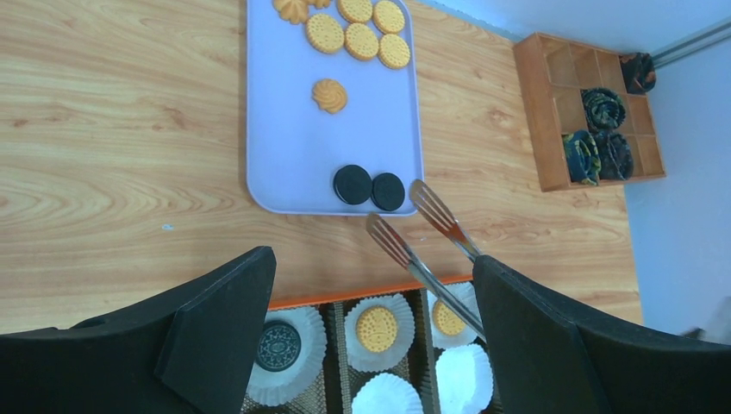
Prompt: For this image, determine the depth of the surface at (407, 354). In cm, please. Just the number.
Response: 42

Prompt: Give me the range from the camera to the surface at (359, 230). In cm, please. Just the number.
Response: 44

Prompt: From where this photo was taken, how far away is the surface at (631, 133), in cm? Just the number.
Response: 72

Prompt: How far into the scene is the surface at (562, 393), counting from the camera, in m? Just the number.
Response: 0.08

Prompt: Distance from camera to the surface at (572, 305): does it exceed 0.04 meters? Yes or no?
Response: yes

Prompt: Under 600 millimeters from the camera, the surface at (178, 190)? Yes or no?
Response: yes

